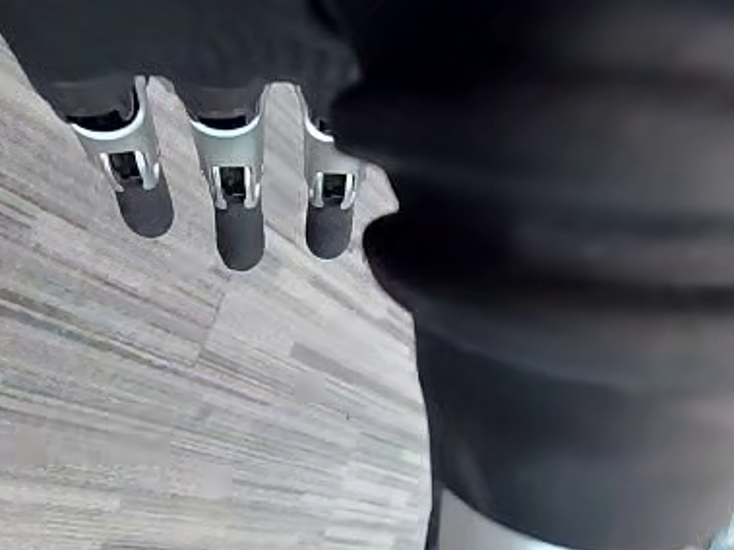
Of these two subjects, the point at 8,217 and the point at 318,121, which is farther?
the point at 8,217

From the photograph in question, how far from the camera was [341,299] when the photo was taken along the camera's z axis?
1.041 meters

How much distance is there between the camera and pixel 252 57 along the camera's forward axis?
8.7 centimetres

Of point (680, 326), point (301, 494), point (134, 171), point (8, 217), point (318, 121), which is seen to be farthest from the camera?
point (301, 494)

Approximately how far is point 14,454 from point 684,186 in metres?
0.737

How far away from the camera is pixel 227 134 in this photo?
137mm

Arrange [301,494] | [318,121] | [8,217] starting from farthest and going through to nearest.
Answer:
[301,494], [8,217], [318,121]

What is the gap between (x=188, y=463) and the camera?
0.828 m

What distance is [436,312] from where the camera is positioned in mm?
71

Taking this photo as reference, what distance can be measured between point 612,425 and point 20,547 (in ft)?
2.585

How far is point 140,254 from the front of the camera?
70.8cm

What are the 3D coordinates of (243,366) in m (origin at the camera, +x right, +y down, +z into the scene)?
(-0.192, 0.143, 0.877)

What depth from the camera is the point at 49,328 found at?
0.629 metres

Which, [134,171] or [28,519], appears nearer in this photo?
[134,171]

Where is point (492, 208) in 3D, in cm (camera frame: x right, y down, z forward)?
(1.3, -0.7, 6.6)

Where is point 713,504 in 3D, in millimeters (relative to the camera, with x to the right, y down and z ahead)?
(45, 30, 79)

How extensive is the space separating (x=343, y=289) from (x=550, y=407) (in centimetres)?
97.3

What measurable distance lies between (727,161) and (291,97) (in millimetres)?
845

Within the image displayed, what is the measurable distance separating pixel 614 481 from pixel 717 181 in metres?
0.036

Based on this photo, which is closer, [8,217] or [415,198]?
[415,198]

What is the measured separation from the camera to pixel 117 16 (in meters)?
0.082

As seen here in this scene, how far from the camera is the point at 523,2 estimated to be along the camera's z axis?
0.059 metres
